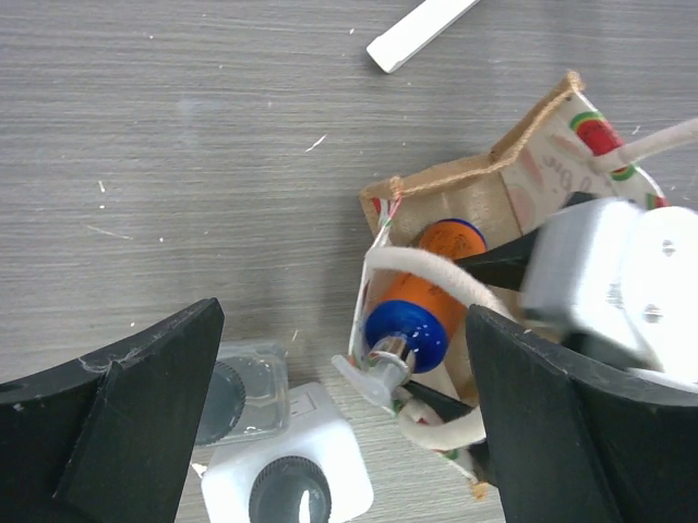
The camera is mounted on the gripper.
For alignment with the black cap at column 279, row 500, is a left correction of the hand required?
Yep.
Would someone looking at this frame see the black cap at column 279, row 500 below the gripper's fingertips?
Yep.
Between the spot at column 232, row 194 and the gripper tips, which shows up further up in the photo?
The spot at column 232, row 194.
